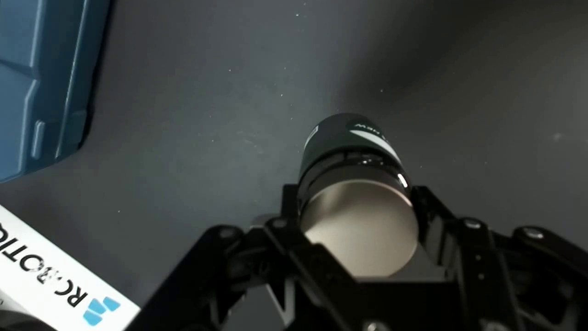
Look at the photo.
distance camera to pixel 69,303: 51.2 centimetres
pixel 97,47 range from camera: 39.0 centimetres
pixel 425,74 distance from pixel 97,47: 37.3 centimetres
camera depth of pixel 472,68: 35.8 centimetres
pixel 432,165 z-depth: 39.9 centimetres
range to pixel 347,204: 15.1 centimetres
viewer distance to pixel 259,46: 37.8 centimetres
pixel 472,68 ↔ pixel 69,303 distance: 63.4 centimetres
